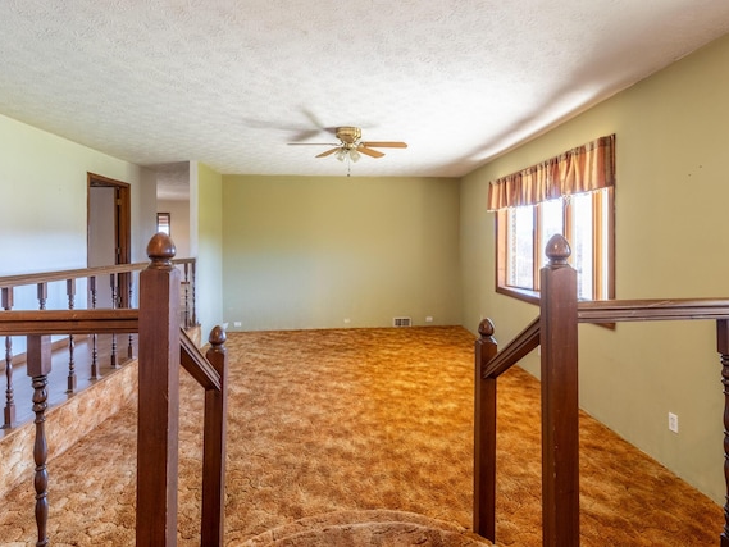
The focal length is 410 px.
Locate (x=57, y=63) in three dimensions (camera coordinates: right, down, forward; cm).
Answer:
(-183, -125, 240)

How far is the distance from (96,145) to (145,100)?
1848 millimetres

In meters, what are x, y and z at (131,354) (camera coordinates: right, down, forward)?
(-2.11, 0.73, 3.68)

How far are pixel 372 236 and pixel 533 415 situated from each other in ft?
12.6

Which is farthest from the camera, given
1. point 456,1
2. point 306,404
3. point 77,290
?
point 77,290

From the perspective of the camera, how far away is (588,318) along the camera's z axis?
1.18 m

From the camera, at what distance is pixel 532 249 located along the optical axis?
459 cm

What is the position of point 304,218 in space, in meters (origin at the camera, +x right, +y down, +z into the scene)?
(-0.93, -0.85, 6.35)

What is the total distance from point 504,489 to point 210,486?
156 cm

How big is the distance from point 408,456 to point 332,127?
9.09ft

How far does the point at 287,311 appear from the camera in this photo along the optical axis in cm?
639

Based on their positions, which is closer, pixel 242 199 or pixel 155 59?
pixel 155 59

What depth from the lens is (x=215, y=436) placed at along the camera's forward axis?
5.01ft

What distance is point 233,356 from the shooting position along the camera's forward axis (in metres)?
4.88

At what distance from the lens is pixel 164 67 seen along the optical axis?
8.14 feet

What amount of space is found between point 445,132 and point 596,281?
6.18 feet

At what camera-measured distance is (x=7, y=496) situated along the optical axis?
214 centimetres

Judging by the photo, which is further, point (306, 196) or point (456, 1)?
point (306, 196)

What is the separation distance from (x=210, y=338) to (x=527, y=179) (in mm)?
3669

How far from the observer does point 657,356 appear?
8.65 ft

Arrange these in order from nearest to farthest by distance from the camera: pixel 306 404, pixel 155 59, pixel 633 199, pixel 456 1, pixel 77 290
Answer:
pixel 456 1 < pixel 155 59 < pixel 633 199 < pixel 306 404 < pixel 77 290

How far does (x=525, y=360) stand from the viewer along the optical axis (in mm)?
4545

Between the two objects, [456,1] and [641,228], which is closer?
[456,1]
